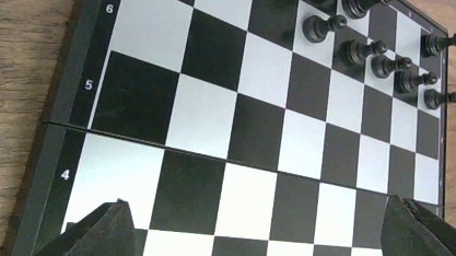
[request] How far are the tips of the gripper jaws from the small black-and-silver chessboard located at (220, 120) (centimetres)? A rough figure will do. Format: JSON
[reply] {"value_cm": 10}
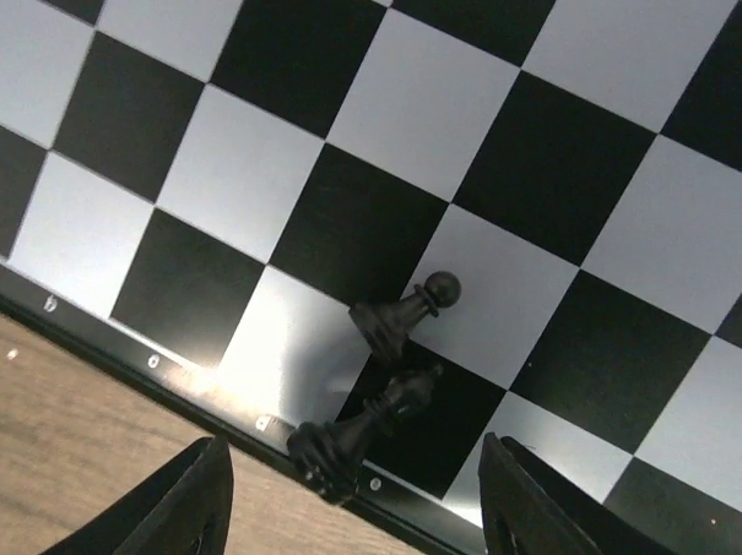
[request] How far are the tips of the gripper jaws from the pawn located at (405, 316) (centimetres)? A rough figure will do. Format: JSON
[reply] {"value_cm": 3}
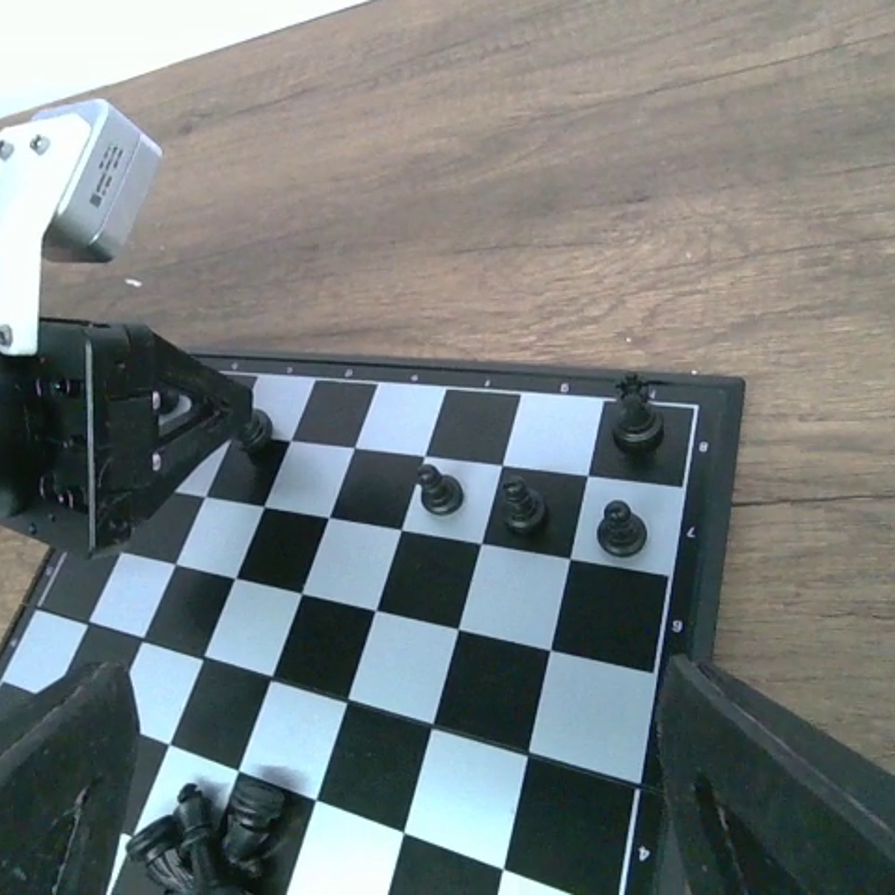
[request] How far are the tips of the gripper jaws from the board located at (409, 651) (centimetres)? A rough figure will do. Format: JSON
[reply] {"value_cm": 16}
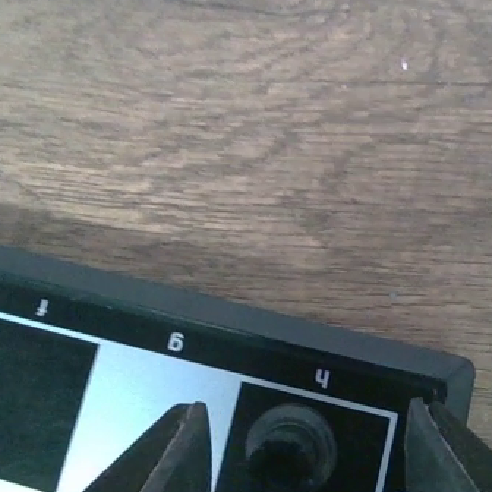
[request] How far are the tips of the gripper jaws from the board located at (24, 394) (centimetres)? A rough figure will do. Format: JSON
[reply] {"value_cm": 7}
